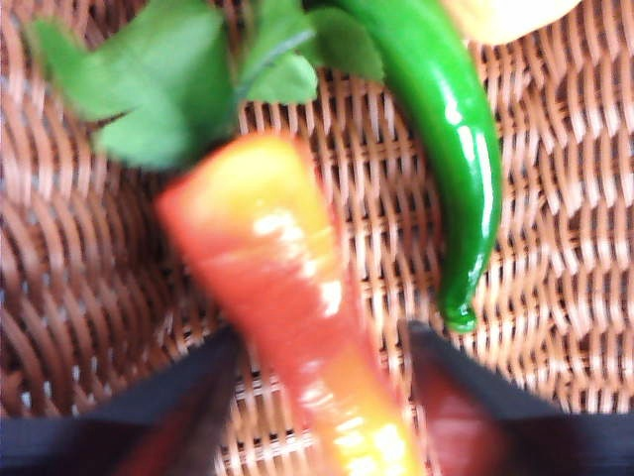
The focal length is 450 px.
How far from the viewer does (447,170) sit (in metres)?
0.136

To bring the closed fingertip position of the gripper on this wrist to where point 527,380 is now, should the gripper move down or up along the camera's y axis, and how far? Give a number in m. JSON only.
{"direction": "down", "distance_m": 0.023}

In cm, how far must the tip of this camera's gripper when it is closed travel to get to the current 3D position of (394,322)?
4.0

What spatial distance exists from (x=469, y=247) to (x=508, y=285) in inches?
1.23

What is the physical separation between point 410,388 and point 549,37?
0.128 m

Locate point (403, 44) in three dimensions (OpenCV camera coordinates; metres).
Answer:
(0.021, -0.052, 0.120)

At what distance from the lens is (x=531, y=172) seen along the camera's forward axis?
0.518 feet

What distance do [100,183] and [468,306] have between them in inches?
4.70

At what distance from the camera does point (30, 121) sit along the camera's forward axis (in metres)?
0.108

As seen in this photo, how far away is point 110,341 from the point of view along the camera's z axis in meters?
0.123

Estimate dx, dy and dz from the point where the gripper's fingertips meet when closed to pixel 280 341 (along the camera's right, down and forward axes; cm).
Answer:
(-1.2, -0.3, -0.6)

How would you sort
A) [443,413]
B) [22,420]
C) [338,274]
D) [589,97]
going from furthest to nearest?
[589,97] > [338,274] > [443,413] > [22,420]

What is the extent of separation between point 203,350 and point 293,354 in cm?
2.0

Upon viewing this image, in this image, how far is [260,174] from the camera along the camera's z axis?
0.110 m

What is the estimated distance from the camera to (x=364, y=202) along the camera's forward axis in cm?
15.1

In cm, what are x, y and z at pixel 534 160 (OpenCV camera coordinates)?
(7.3, -2.7, 15.7)

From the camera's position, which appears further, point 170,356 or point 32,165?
point 170,356

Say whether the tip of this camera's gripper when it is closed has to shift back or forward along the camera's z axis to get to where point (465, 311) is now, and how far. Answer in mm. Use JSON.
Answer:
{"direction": "forward", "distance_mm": 30}

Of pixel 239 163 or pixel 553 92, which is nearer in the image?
pixel 239 163

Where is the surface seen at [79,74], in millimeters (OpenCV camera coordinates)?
(-60, -40, 111)

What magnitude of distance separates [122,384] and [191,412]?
58mm

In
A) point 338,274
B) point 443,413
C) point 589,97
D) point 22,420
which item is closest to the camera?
point 22,420

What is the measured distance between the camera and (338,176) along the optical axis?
14.9cm

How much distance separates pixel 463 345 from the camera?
0.163m

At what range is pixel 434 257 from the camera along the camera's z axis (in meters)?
0.155

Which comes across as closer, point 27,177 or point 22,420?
point 22,420

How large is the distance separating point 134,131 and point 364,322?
3.52 inches
